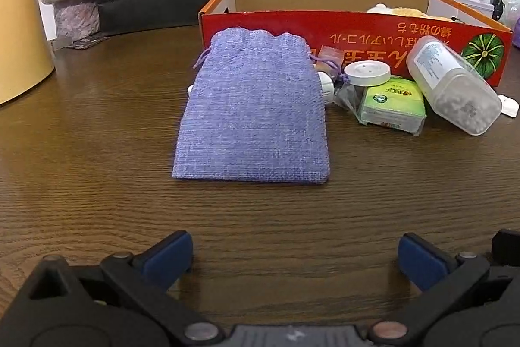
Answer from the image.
Prompt: After a vertical flip of this frame, where would the round white lid appear: left or right?
Response: Right

Prompt: Which way should the wrist shift in the image, left or right, to go from hovering above the purple cloth pouch to hovering above the green packet at pixel (391, 102)?
Response: Right

Prompt: If you removed whichever of the round white lid or the purple cloth pouch is further left in the image, which would remain?
Response: The round white lid

